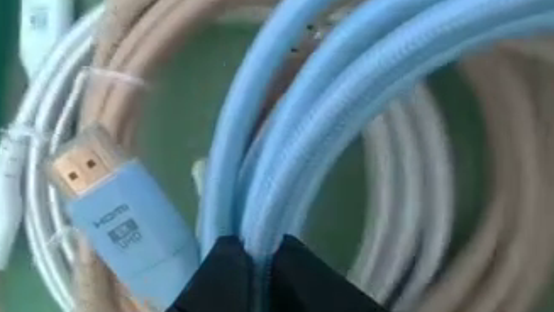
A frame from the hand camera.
Operator: Along the viewing direction, how far away is point (11, 239)? Round it.
Robot: roughly 17 cm
Operator: Let me check the distance from point (221, 60) to point (31, 77). Round it.
Robot: roughly 7 cm
Operator: From the camera, how far is point (221, 60)? Round it.
Robot: roughly 17 cm
Operator: Report the point-to-point distance between point (439, 122) and point (11, 239). Round it.
Robot: roughly 14 cm
Operator: how far is it point (502, 299) to point (271, 178)
Round it.
Robot: roughly 8 cm
